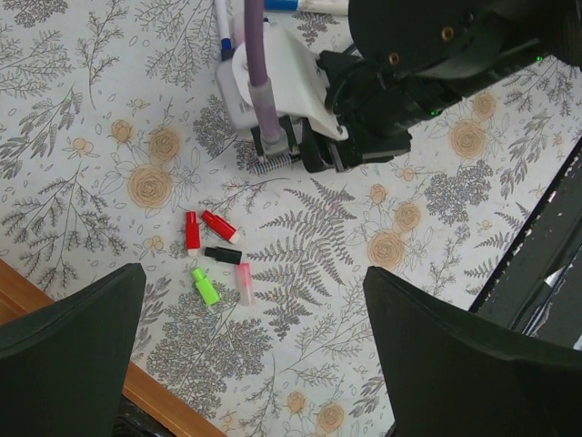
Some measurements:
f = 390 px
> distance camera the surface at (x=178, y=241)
~35.4 centimetres.
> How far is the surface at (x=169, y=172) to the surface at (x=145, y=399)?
~19.4 centimetres.
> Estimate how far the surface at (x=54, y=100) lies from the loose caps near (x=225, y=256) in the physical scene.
~20.5 centimetres.
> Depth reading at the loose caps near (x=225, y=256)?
~35.4 centimetres.
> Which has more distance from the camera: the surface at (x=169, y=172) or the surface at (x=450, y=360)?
The surface at (x=169, y=172).
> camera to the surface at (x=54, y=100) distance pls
~32.9 centimetres.
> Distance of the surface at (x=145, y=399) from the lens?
~30.3 centimetres.
